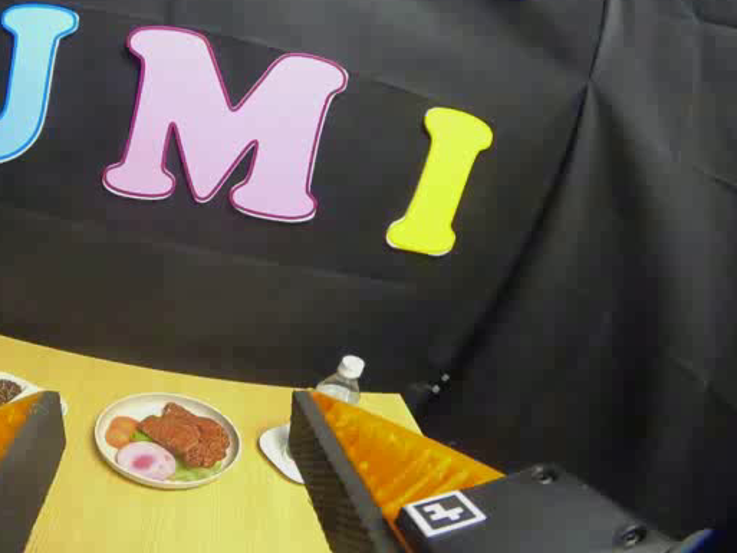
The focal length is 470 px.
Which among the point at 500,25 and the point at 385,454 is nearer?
the point at 385,454

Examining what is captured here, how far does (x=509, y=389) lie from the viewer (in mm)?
1010

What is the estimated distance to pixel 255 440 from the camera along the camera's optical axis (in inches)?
25.75

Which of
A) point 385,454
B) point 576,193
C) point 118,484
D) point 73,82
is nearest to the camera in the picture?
point 385,454

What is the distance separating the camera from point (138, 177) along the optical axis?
24.96 inches

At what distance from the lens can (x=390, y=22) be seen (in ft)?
2.20

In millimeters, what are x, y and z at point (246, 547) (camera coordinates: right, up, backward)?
(-99, -365, -452)

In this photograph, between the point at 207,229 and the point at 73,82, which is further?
the point at 207,229

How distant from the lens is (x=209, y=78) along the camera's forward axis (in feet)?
1.99

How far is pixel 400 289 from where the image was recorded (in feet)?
2.93

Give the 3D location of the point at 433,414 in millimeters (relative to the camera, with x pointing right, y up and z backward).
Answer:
(186, -390, -1142)

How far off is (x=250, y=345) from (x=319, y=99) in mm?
504

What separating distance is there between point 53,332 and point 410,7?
0.91 meters

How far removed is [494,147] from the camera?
84.0 cm

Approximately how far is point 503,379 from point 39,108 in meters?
1.09

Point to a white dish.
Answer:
(280, 451)

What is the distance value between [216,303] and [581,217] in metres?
0.75

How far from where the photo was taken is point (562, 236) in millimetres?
943
